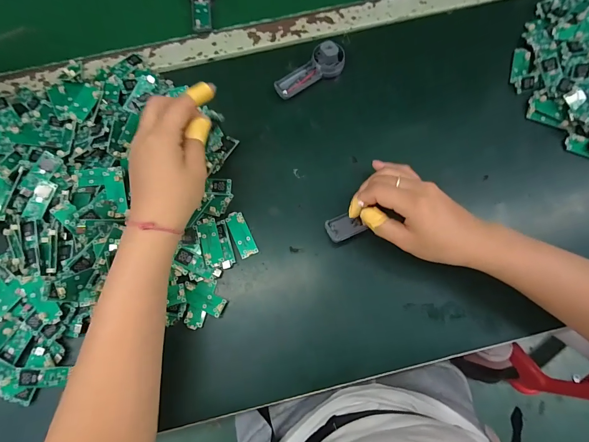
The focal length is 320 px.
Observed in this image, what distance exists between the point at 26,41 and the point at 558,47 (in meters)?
0.662

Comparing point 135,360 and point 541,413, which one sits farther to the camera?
point 541,413

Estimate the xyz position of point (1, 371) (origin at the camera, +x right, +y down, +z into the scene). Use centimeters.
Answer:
(-28.1, 14.4, 30.6)

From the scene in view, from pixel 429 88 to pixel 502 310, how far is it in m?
0.268

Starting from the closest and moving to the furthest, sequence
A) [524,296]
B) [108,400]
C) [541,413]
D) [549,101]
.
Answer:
[108,400], [524,296], [549,101], [541,413]

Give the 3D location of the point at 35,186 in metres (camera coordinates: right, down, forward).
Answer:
(-0.276, -0.037, 0.341)

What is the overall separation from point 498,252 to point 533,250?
29 millimetres

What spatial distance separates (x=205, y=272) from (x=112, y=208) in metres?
0.116

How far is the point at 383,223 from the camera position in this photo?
0.957 ft

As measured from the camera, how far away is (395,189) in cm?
28.2

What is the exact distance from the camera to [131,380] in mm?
252

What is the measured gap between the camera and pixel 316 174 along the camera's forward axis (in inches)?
14.27

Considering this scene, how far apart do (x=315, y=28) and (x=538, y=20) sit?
0.922 ft

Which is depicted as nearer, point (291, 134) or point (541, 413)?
point (291, 134)

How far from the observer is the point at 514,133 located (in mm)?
366

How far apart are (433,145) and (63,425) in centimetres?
42.6

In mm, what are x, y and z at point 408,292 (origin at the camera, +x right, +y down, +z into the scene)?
(114, 72, 320)

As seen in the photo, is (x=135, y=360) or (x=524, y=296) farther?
(x=524, y=296)

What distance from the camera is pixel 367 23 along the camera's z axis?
1.361ft

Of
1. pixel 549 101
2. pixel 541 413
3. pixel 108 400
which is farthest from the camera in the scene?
pixel 541 413

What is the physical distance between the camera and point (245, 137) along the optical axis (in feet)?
1.220

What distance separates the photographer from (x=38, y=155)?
1.131 feet

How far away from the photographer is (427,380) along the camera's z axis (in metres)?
0.431
